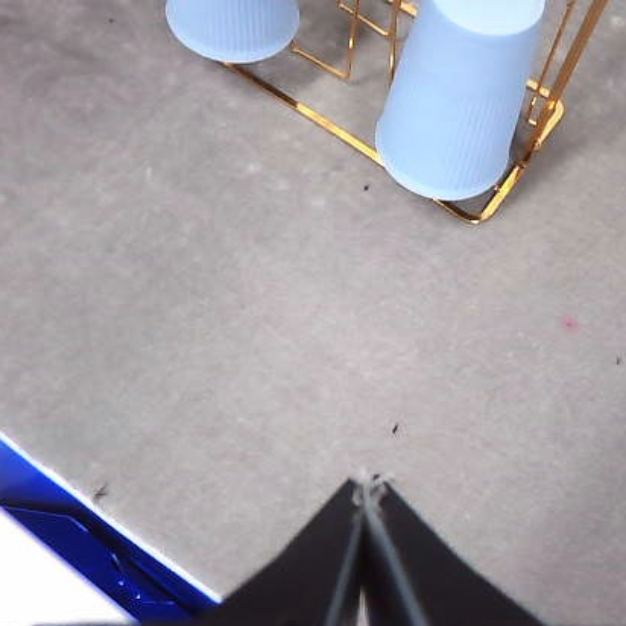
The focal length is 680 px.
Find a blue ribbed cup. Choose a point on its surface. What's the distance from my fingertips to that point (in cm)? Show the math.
Where the fingertips would meet: pixel (377, 527), depth: about 12.3 cm
Blue ribbed cup: pixel (445, 128), depth: about 36.0 cm
Forward = object depth - fingertip depth = 36.0 - 12.3 = 23.7 cm
Right of the fingertips: about 3.8 cm
Down from the fingertips: about -15.2 cm
Distance = sqrt(forward^2 + right^2 + down^2) = sqrt(23.7^2 + 3.8^2 + (-15.2)^2) = 28.4 cm
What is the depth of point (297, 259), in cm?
42.5
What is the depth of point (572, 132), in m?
0.484
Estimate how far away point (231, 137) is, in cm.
45.0
